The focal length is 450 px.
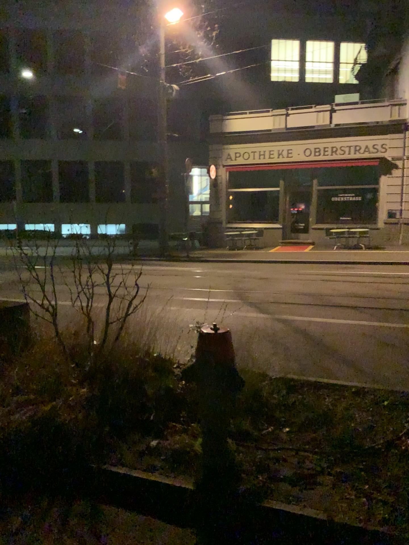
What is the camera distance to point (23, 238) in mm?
3275

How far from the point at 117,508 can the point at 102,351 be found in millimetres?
1383

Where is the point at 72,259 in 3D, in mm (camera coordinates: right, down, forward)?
(-1029, -53, 3564)

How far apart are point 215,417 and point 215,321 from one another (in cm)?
116

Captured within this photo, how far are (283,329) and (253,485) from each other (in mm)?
1398

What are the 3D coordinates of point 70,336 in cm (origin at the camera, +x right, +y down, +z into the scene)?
(-111, 58, 380)

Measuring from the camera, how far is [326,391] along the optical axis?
3.25 metres

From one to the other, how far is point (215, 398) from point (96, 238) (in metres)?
1.61

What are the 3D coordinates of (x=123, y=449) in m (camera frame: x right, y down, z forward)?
(-0.48, 1.09, 2.70)

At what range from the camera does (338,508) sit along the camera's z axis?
2.15 metres

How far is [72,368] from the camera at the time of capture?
3.44 meters

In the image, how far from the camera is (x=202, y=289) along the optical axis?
362 centimetres

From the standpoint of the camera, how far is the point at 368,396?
10.3 ft

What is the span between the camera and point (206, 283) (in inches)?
141

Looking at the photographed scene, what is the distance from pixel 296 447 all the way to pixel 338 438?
27 centimetres

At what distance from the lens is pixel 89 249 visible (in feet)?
11.4

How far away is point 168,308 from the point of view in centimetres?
368
